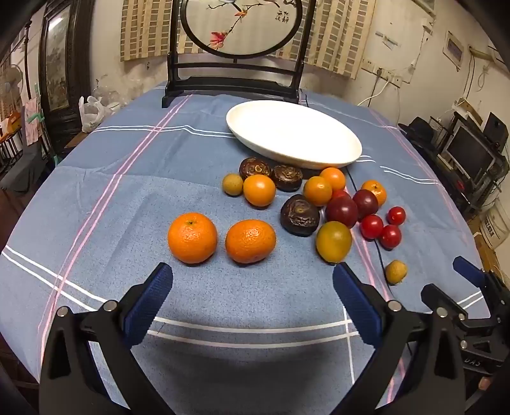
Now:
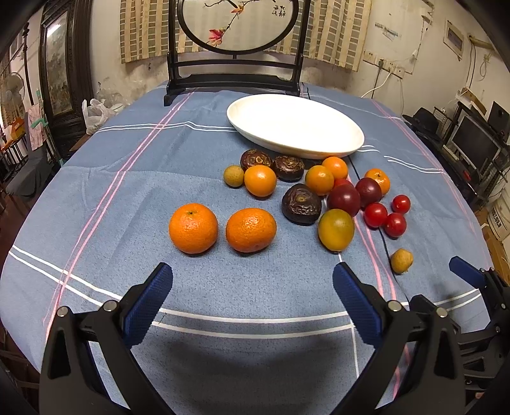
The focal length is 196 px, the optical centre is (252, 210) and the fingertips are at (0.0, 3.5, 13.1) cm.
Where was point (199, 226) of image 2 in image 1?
[199, 237]
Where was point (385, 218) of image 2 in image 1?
[381, 230]
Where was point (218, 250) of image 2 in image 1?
[216, 260]
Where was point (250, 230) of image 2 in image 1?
[251, 242]
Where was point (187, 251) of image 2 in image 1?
[185, 261]
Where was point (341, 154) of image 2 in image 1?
[340, 164]
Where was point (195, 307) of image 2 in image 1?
[194, 317]
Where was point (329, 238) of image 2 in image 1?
[327, 249]
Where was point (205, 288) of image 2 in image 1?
[204, 299]
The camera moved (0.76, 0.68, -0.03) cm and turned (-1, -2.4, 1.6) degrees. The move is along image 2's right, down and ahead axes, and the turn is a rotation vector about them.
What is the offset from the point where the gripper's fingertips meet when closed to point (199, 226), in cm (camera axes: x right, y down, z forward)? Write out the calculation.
Match in image 1: (199, 237)
Lens distortion: small
Without the rotation = (199, 237) rotated by (1, 2.4, -1.6) degrees = (209, 235)
Parallax in x = 209 − 199 = 10 px
Pixels from centre = 209 − 252 = -43 px
Depth = (focal length × move right − pixels from centre × move ahead) ÷ parallax = (196 × 0.76 − (-43) × (-0.03)) ÷ 10 = (148.96 − 1.29) ÷ 10 = 147.67 ÷ 10 = 14.8 cm
Right of the camera = (x − centre x) × depth ÷ focal length = (199 − 252) × 14.8 ÷ 196 = -4.0 cm
Down from the camera = (y − centre y) × depth ÷ focal length = (226 − 210) × 14.8 ÷ 196 = 1.2 cm
From the fingertips = (right, down, depth) − fingertips = (-4.0, 1.2, 14.8) − (0.0, 3.5, 13.1) = (-4.0, -2.3, 1.7) cm
Between the fingers? no
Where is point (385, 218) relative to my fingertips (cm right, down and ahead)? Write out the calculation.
Match in image 1: (381, 230)
Lens distortion: too large to triangulate
Depth by eye ≈ 19.8 cm
Right of the camera ≈ 16.2 cm
Down from the camera ≈ 1.1 cm
From the fingertips = (right, down, depth) − fingertips = (16.2, 1.1, 19.8) − (0.0, 3.5, 13.1) = (16.2, -2.4, 6.7) cm
Between the fingers? no
